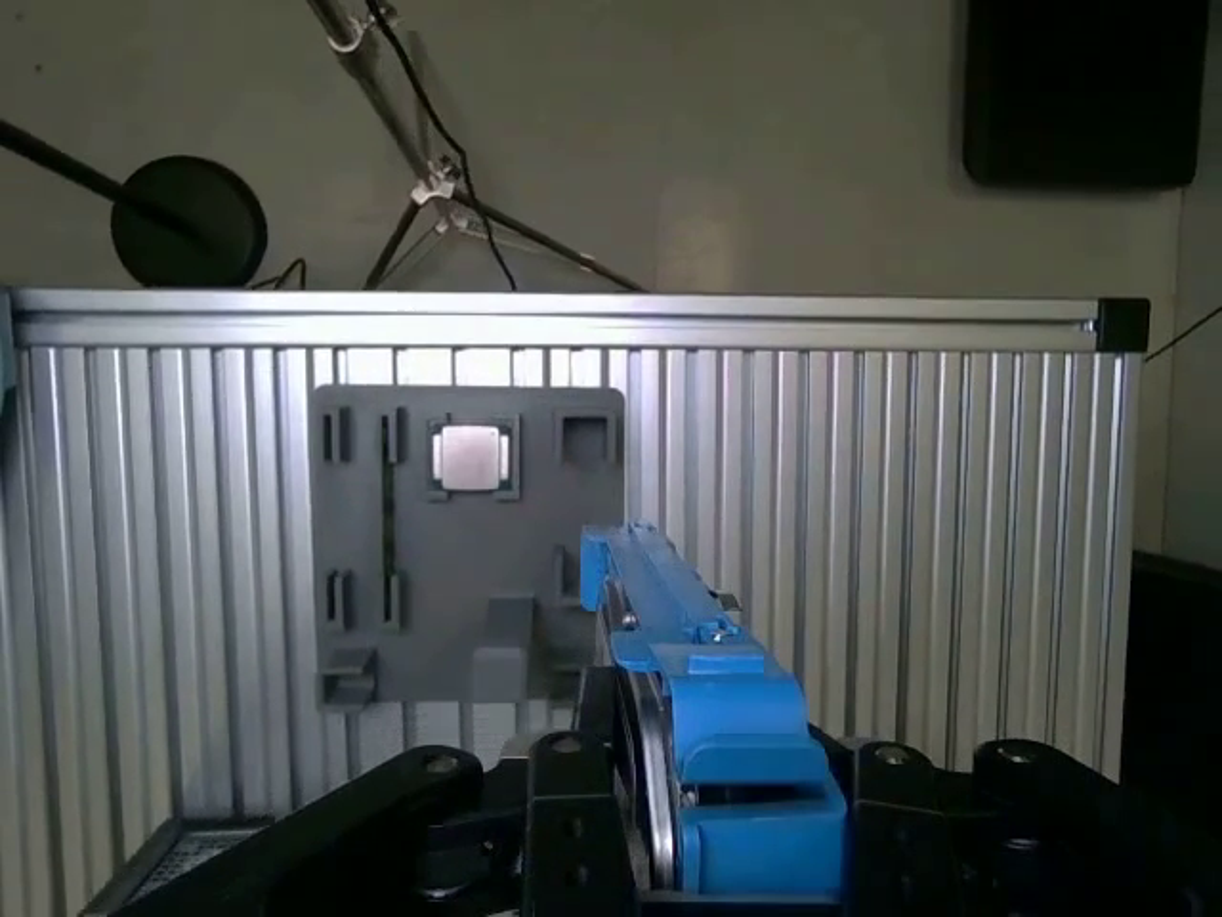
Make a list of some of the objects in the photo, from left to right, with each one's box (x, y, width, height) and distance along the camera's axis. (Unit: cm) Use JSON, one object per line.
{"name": "black round base", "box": [111, 157, 156, 131], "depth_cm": 125.0}
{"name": "metal tripod stand", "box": [307, 0, 336, 292], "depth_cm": 54.8}
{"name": "gray plastic tray", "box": [311, 386, 313, 323], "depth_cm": 51.2}

